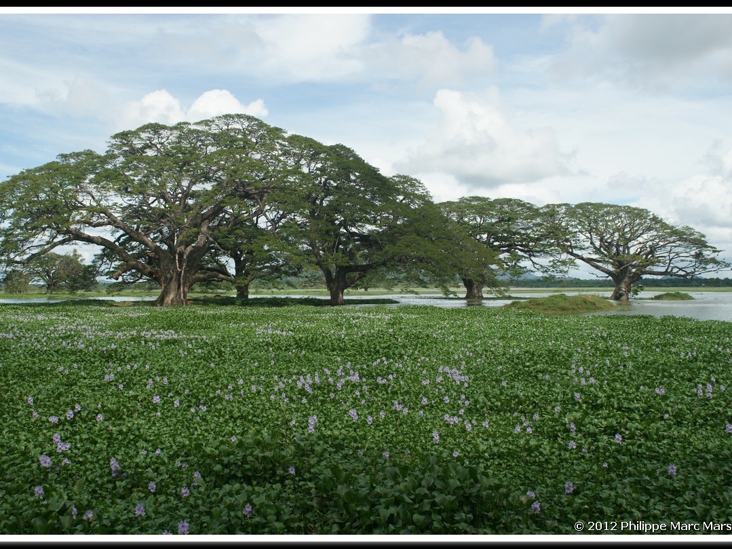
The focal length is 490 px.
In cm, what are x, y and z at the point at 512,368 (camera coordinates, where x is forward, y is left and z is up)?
(806, -237, -152)

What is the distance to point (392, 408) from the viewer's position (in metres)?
6.19

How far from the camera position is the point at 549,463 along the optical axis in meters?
4.67

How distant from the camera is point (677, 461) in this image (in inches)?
183

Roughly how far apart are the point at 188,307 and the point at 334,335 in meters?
13.0

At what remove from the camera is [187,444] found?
15.8 ft

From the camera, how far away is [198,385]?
6892 mm

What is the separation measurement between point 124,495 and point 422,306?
63.8 feet

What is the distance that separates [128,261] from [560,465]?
26.1m

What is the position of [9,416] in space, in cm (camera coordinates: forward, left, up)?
(554, 410, -163)

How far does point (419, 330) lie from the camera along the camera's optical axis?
1186 centimetres

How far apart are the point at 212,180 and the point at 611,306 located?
23.2 metres

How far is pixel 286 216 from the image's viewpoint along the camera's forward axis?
2746 cm

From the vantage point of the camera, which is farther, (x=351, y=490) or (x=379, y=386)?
(x=379, y=386)

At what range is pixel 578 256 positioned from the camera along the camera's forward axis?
42.0m

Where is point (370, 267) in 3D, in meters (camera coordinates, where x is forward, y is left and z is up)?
(29.63, -0.23, 0.45)

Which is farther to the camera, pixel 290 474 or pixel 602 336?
pixel 602 336

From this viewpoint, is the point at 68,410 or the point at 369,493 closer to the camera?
the point at 369,493

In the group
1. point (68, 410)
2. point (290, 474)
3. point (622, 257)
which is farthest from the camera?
point (622, 257)

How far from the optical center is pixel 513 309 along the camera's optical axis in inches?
880

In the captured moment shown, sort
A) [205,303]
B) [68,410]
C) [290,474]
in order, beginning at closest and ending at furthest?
[290,474] < [68,410] < [205,303]

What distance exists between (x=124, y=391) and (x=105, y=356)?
244 cm

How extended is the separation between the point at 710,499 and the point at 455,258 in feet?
77.9
